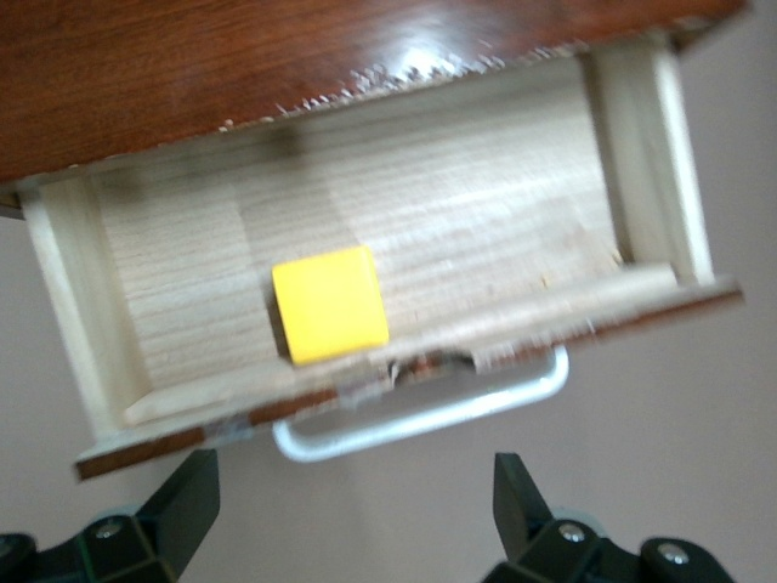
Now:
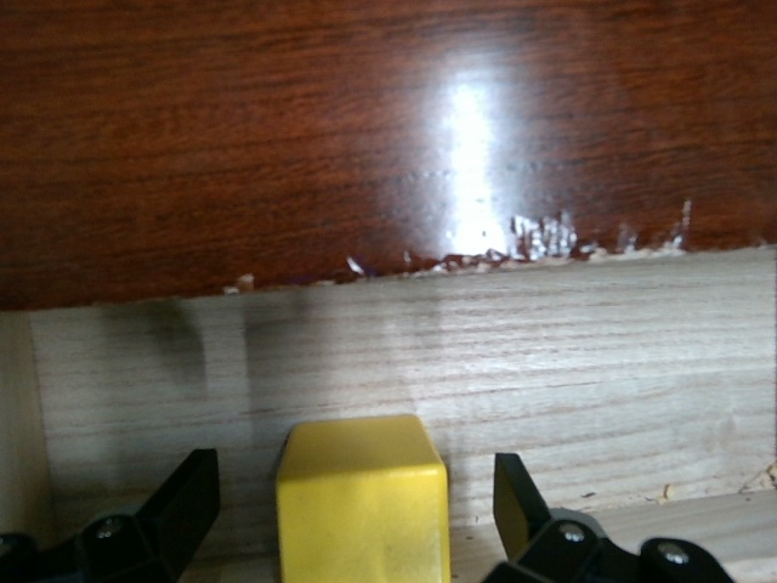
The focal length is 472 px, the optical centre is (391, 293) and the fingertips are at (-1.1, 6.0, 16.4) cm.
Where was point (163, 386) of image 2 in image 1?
[194, 256]
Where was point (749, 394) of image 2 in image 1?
[589, 204]
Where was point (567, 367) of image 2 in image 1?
[457, 202]
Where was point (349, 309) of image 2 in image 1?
[304, 186]
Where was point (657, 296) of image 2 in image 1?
[509, 144]
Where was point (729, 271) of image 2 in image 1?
[555, 115]
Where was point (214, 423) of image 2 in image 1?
[231, 275]
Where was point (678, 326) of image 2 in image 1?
[528, 163]
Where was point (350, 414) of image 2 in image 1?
[317, 254]
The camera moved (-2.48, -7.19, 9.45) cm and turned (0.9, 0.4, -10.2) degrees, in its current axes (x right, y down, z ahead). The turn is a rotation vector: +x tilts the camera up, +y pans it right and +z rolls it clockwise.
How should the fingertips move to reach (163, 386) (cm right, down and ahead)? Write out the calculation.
In image 1: (194, 256)
Lens distortion: small
Corrected for the turn = (194, 256) rotated by (-0.9, -0.4, 10.2) degrees = (200, 229)
Shift in y = 229 − 386 = -157 px
Pixels from centre = 229 − 293 = -64 px
Depth = (focal length × move down − pixels from centre × move ahead) / shift = (472 × (-7.19) − (-64) × 9.45) / (-157) = (-3393.68 − (-604.8)) / (-157) = -2788.88 / (-157) = 17.8 cm
Right of the camera = (x − centre x) × depth / focal length = (163 − 391) × 17.8 / 472 = -8.6 cm
Down from the camera = (y − centre y) × depth / focal length = (386 − 293) × 17.8 / 472 = 3.5 cm
Offset = (right, down, depth) − fingertips = (-8.6, 3.5, 17.8) − (-1.1, 6.0, 16.4) = (-7.5, -2.5, 1.4) cm
Would closing now pinch that exact spot? no
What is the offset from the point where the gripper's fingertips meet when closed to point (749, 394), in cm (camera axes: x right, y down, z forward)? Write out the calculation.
In image 1: (589, 204)
Lens distortion: small
Corrected for the turn = (589, 204) rotated by (-0.9, -0.4, 10.2) degrees = (597, 248)
Shift in x = 597 − 749 = -152 px
Pixels from centre = 597 − 391 = 206 px
Depth = (focal length × move right − pixels from centre × move ahead) / shift = (472 × (-2.48) − 206 × 9.45) / (-152) = (-1170.56 − 1946.7) / (-152) = -3117.26 / (-152) = 20.5 cm
Right of the camera ≈ 15.8 cm
Down from the camera ≈ 4.4 cm
Offset = (right, down, depth) − fingertips = (15.8, 4.4, 20.5) − (-1.1, 6.0, 16.4) = (16.9, -1.6, 4.1) cm
Would closing now pinch that exact spot? no
